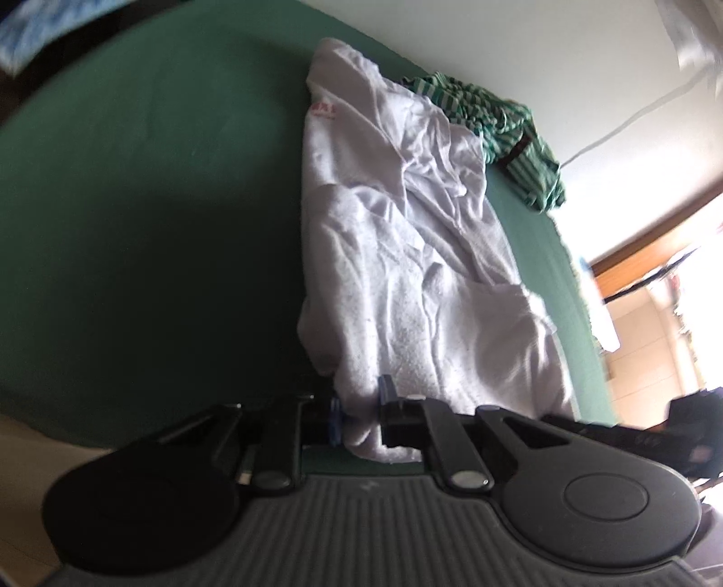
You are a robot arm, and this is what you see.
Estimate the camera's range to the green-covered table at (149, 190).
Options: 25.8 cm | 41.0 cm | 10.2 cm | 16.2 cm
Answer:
16.2 cm
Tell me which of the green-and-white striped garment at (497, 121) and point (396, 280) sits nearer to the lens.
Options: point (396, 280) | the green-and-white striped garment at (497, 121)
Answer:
point (396, 280)
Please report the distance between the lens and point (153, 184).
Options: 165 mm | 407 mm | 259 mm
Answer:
165 mm
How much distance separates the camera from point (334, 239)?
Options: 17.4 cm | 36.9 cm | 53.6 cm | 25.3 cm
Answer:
17.4 cm
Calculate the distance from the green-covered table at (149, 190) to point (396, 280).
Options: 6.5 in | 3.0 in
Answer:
6.5 in
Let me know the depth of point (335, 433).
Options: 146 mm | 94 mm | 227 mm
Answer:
94 mm
